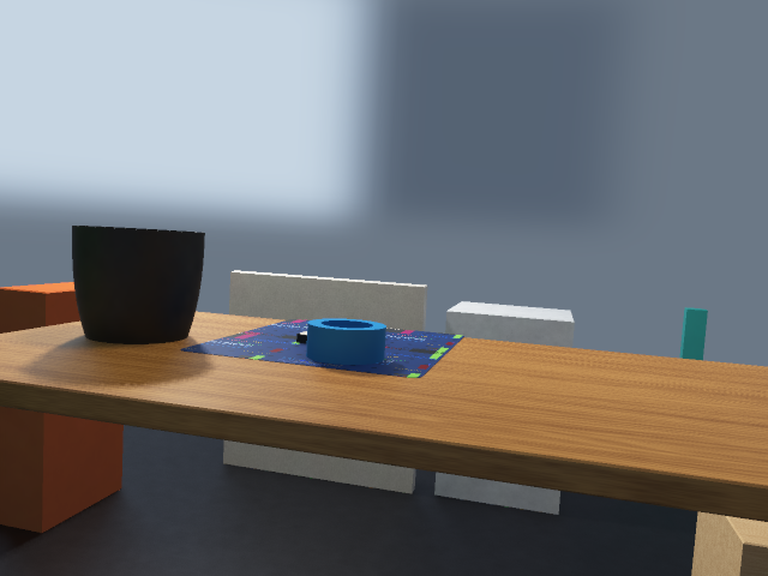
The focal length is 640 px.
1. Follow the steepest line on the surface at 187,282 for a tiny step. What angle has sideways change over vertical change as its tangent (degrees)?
6
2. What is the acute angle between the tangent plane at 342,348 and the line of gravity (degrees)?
0
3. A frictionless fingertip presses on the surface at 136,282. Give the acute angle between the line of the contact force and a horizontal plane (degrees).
5
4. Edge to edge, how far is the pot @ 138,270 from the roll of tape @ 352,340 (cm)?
19
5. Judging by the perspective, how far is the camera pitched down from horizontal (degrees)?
5
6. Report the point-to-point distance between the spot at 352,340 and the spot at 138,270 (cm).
32
